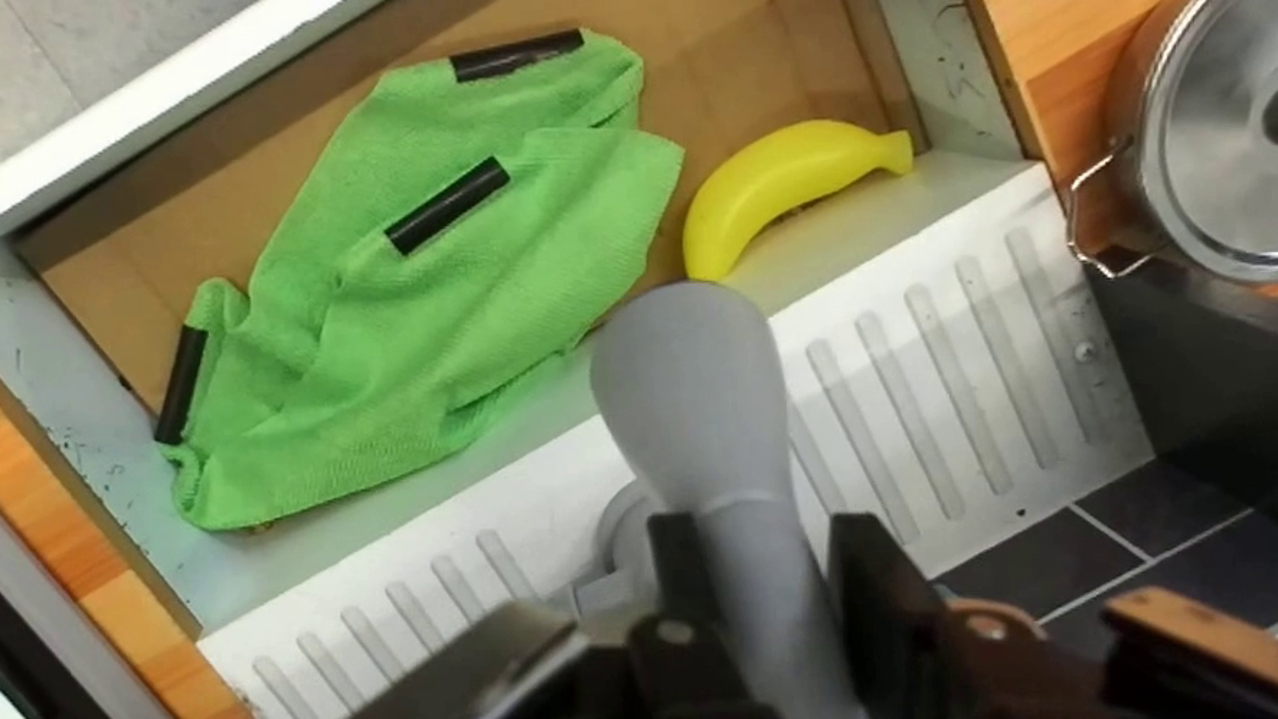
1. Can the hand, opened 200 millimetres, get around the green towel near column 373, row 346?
yes
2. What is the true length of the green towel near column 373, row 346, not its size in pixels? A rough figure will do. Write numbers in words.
two hundred forty-six millimetres
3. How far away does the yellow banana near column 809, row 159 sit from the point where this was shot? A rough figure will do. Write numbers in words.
three hundred ninety-nine millimetres
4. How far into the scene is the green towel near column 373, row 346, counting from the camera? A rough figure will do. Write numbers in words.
four hundred thirteen millimetres
